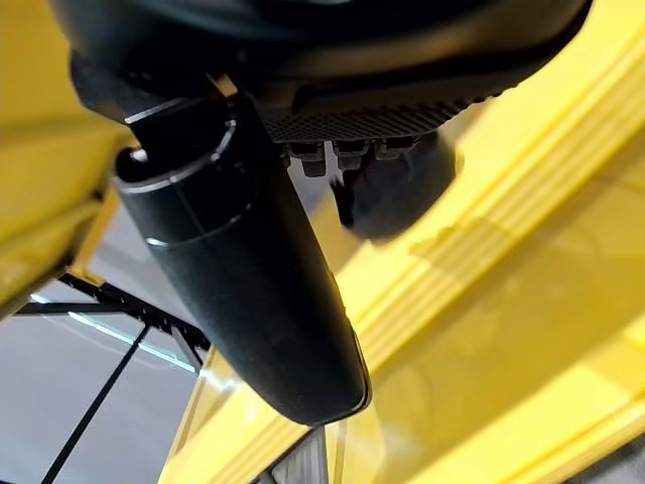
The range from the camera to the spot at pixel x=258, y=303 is 2.4 inches.
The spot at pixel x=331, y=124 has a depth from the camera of 2.7 inches.
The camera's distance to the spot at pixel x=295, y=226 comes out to 2.5 inches.
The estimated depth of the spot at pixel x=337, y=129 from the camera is 2.8 inches.
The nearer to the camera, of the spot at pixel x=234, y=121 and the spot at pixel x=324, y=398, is the spot at pixel x=234, y=121.
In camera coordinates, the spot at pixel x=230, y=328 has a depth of 2.5 inches.
